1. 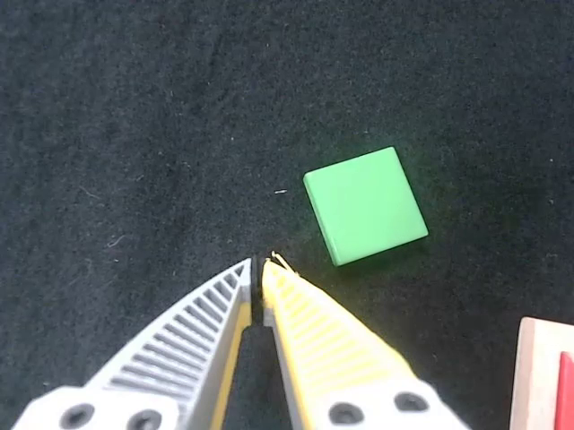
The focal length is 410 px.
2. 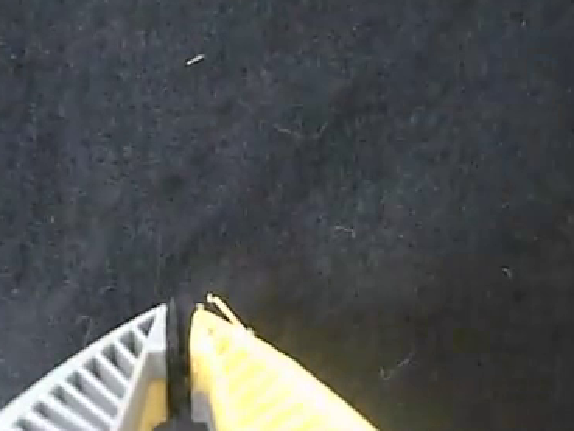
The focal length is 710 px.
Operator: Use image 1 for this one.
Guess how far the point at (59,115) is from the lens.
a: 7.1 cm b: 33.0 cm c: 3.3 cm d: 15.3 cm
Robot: d
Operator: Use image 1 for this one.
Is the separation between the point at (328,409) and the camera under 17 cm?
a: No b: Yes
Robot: b
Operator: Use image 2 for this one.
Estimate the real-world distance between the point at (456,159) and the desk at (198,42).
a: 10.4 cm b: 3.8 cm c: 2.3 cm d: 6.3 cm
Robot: d
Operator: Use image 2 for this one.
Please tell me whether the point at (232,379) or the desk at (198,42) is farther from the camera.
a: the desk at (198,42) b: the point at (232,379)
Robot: a
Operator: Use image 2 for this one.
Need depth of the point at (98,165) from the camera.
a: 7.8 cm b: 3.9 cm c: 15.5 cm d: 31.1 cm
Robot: c
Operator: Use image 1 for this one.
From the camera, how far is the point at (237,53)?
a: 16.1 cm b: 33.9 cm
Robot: a
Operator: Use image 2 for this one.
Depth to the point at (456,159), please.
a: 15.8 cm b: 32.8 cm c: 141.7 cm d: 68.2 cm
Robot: a
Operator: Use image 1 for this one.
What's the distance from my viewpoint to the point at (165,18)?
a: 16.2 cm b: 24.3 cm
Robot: a
